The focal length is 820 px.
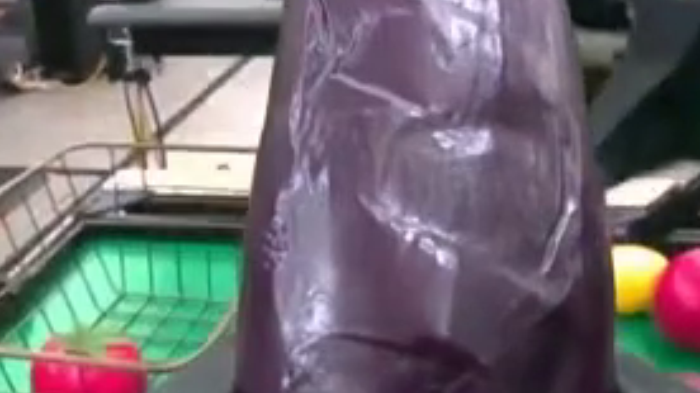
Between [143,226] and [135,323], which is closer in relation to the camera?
[135,323]

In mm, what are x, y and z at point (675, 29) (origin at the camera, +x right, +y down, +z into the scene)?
(97, -50, 248)

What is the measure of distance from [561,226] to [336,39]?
0.03 m

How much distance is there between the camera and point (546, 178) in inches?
3.45

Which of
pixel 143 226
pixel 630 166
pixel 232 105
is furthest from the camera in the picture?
pixel 232 105

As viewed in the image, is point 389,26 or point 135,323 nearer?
point 389,26

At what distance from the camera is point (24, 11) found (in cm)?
442.7

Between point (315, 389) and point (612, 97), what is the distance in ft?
0.63

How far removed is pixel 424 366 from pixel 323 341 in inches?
0.41

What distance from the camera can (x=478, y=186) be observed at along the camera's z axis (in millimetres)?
86

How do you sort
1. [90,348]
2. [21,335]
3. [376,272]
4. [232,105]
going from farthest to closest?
[232,105] > [21,335] > [90,348] > [376,272]

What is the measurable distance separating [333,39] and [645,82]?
0.17 meters

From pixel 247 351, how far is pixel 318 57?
0.03 meters

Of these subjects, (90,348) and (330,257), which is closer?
(330,257)

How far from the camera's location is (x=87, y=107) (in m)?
3.95

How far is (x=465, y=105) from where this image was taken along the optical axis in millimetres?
89

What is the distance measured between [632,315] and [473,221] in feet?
1.87

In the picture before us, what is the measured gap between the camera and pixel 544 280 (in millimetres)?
83

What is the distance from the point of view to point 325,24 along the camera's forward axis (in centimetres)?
9.7

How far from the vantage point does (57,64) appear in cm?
430.2

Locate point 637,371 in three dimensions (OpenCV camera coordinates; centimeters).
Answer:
(3.3, 2.0, 9.3)

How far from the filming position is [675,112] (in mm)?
256

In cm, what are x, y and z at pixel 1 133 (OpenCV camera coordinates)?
(-155.7, -28.1, 364.4)
